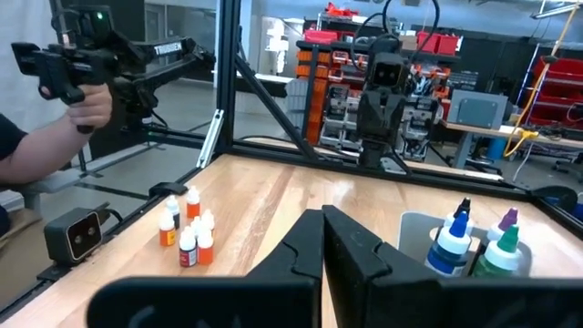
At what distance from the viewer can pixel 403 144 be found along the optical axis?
2.15 metres

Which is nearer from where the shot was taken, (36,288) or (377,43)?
(36,288)

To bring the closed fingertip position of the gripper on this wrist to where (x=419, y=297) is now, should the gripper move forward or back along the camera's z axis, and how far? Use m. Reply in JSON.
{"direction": "back", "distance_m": 0.069}

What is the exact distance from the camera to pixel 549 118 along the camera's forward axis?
132.57 inches

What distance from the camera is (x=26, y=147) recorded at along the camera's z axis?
22.64 inches

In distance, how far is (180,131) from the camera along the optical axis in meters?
0.77

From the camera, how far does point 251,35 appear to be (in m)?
4.69

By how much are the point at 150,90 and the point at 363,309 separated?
31.15 inches

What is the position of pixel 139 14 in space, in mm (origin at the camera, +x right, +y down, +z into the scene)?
(-1350, -1330, 2581)

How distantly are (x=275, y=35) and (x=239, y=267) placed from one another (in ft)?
15.43

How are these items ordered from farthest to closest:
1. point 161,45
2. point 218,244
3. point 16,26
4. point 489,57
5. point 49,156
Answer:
point 489,57
point 16,26
point 161,45
point 49,156
point 218,244

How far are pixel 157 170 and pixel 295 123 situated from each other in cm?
126.5

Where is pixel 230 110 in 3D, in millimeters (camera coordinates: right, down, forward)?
(-149, -128, 696)

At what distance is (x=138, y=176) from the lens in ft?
7.82

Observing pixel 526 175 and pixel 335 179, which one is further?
pixel 526 175

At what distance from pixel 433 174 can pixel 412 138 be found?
1.53 m

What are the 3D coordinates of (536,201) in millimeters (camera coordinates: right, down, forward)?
(534, 80, 644)

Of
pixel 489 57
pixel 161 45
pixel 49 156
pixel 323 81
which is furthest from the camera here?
pixel 489 57

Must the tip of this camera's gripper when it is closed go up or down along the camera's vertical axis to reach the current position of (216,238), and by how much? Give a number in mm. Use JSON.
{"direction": "down", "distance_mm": 82}

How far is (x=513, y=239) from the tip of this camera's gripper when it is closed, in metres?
0.26

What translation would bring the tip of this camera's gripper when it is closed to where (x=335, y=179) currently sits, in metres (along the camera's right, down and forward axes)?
(0.084, 0.012, 0.550)

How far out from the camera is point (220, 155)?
72.2cm

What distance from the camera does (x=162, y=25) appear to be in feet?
14.82

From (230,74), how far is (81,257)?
46.6 centimetres

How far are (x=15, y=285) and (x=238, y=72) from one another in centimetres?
57.8

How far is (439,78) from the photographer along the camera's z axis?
204.7 centimetres
